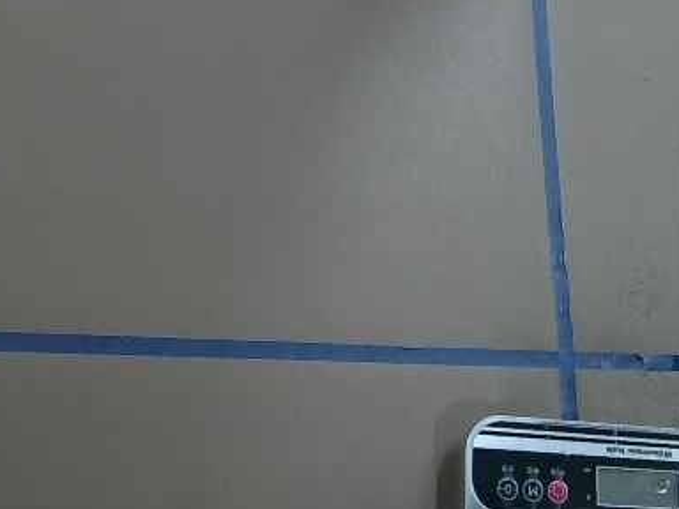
Find the depth of the spot at pixel 520,285.
Answer:
0.490 m
how about the spot at pixel 508,106, is it farther than 0.4 m from the camera
Yes or no?
Answer:
yes
Camera-to-spot at pixel 356,239 range?
Answer:
0.470 m
In this image, which is closer: the spot at pixel 328,486 or the spot at pixel 554,267?
Answer:
the spot at pixel 328,486
